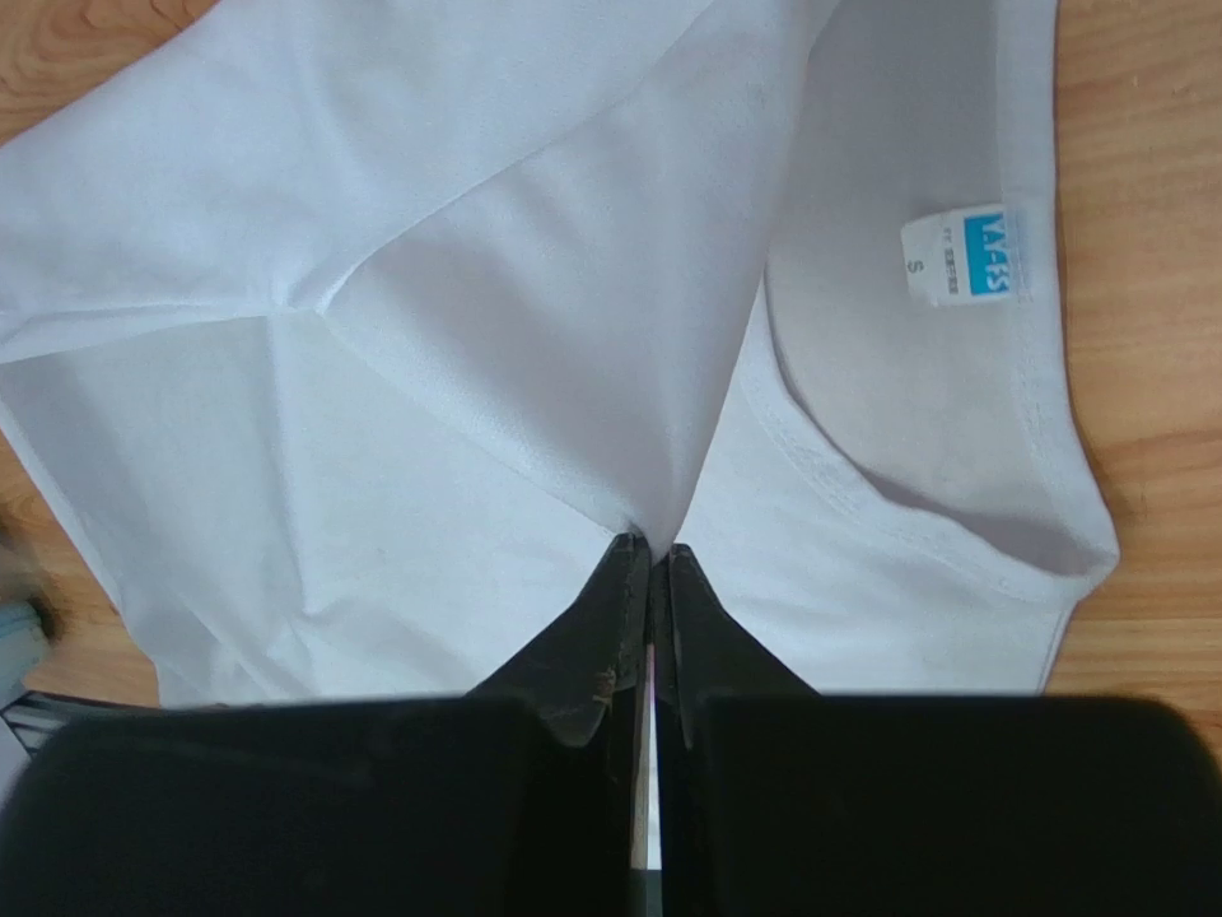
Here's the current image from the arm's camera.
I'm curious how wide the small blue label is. 27 millimeters.
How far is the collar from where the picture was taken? 265 millimeters.
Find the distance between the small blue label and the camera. 219 millimeters.
